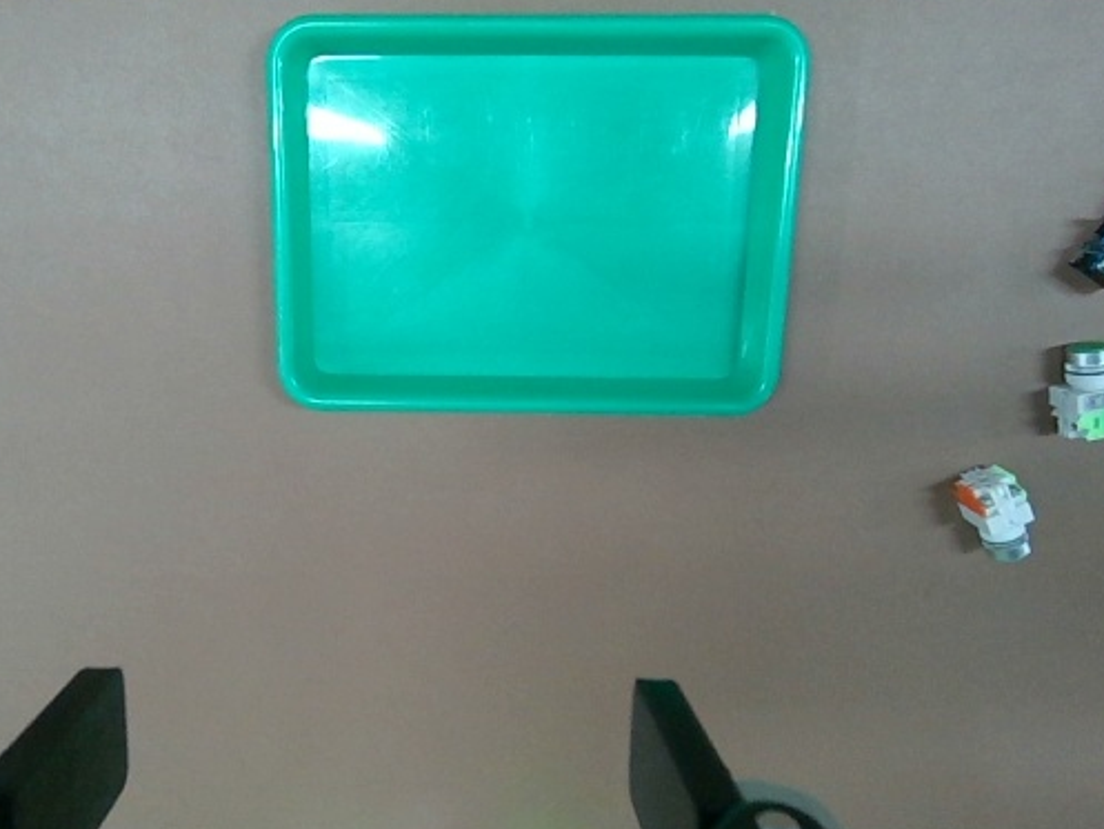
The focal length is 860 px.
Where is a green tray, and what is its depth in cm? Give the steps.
Position in the image: (532, 210)
Opposite edges: (276, 214), (791, 214)
Size in the image = 791 − 276 = 515 px
Physical size ≈ 33.4 cm
Distance from the camera = focal length × physical size ÷ size in the image = 860 × 33.4 ÷ 515 = 55.8 cm
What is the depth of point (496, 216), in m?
0.582
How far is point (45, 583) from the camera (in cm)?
66.0
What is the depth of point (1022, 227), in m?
0.575
